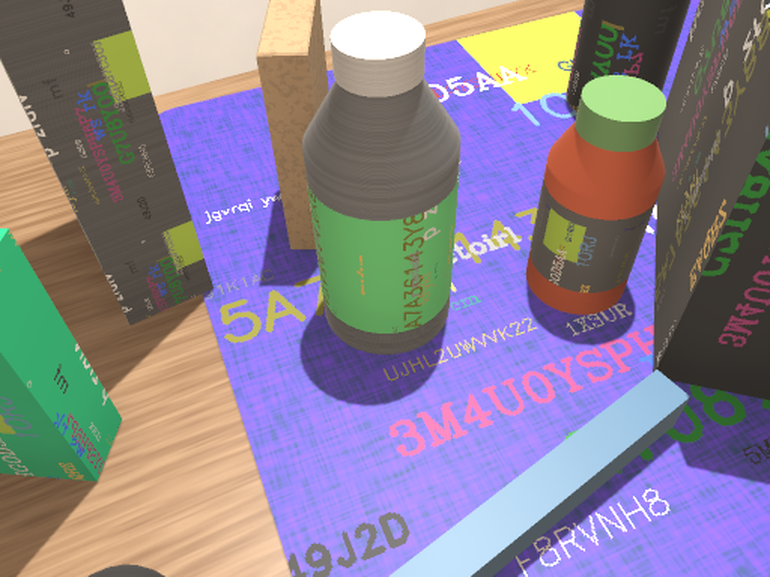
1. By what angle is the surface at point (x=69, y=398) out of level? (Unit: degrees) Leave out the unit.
90
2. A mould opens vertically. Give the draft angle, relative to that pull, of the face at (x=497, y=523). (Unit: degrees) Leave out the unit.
90
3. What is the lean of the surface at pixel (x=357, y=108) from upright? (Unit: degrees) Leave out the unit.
31
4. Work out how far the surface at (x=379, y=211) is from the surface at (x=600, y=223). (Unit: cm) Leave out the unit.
9.1
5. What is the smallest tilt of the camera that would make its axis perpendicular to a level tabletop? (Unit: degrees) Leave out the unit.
41
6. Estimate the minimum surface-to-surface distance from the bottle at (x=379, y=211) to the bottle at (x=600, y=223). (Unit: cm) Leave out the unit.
3.8
